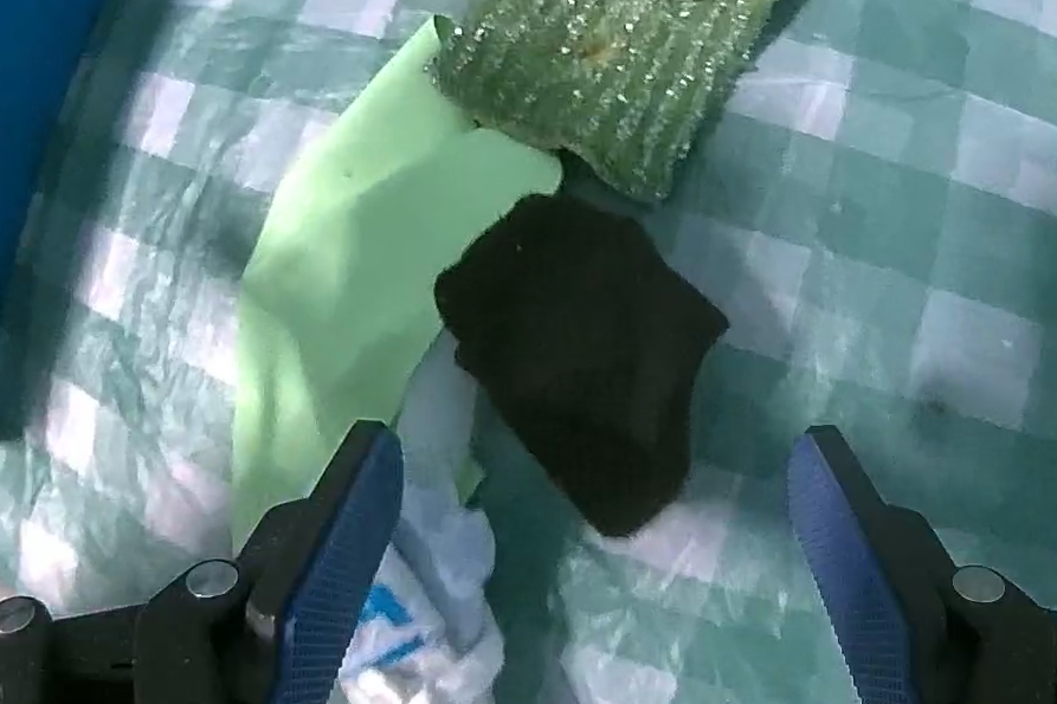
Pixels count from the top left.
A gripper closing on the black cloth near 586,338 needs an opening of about 6.6 cm.
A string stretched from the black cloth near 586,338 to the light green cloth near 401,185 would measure 8.1 cm.
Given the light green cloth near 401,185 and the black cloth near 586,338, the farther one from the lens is the light green cloth.
